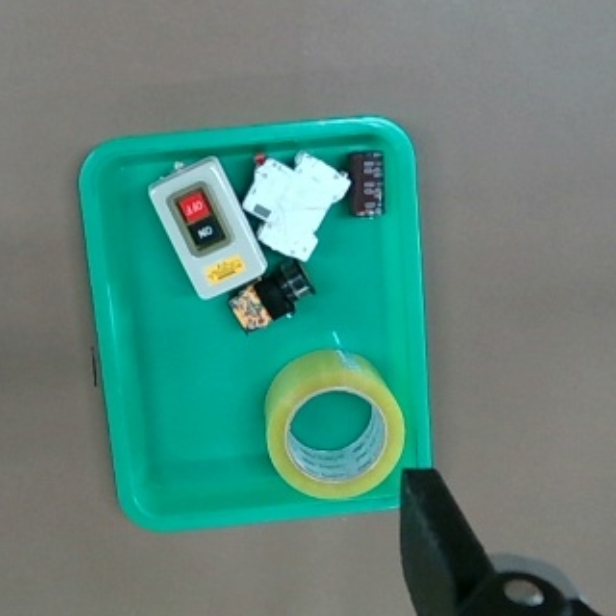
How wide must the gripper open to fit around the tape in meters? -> 0.107 meters
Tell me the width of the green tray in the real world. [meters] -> 0.262 meters
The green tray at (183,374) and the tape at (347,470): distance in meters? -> 0.156 meters
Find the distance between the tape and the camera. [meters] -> 0.609 meters
